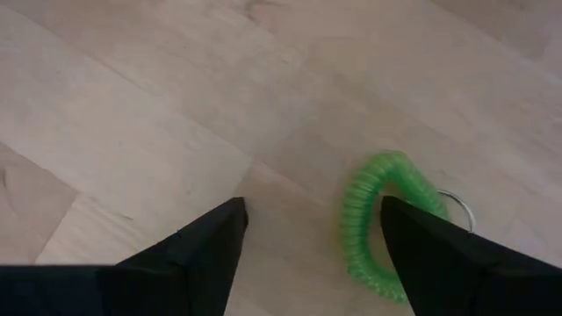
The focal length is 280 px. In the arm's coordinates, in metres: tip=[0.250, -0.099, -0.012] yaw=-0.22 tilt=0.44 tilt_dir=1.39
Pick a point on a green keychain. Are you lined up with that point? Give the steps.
Green keychain: pixel (356, 211)
Going straight down, the gripper lands at: (309, 207)
Gap right in the picture ≈ 0.017 m
Gap up in the picture ≈ 0.000 m
Picture right, in the arm's axes = (cos(yaw), sin(yaw)) = (cos(-0.22), sin(-0.22)) = (0.976, -0.218)
Picture up, in the arm's axes = (-sin(yaw), cos(yaw)) = (0.218, 0.976)
Move = gap right × picture right + gap up × picture up = 0.017 × (0.976, -0.218) + 0.000 × (0.218, 0.976) = (0.017, -0.004) m
Goal = tip + move = (0.250, -0.099) + (0.017, -0.004) = (0.267, -0.103) m
Distance to move = √(0.017² + (-0.004)²) = 0.017 m
Lined up (within 0.02 m)? 0.017 < 0.02, so yes
